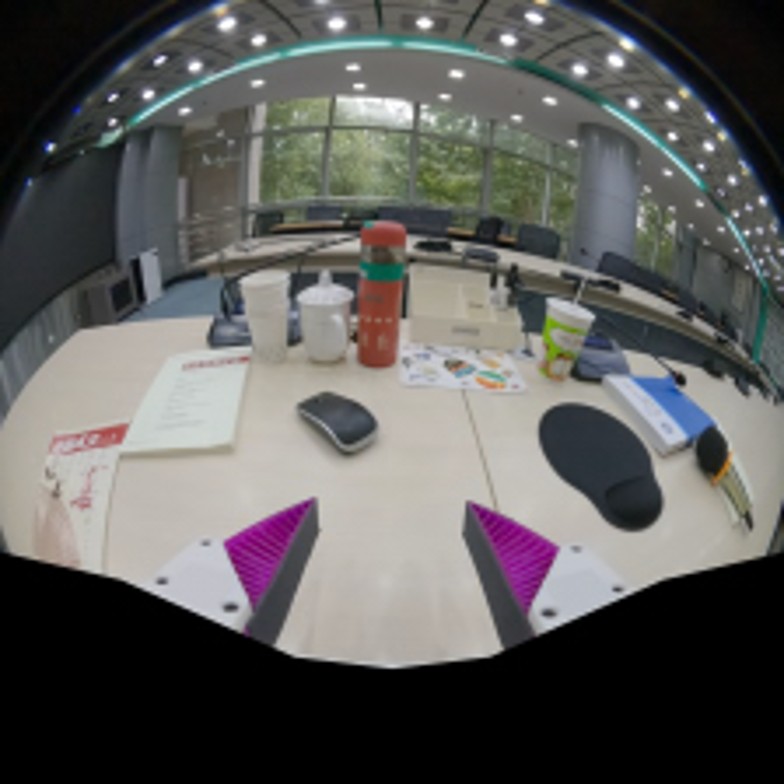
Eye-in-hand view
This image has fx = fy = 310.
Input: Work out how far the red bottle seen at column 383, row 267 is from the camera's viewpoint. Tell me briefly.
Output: 0.400 m or so.
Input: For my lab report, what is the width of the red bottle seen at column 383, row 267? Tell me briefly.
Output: 0.060 m wide.
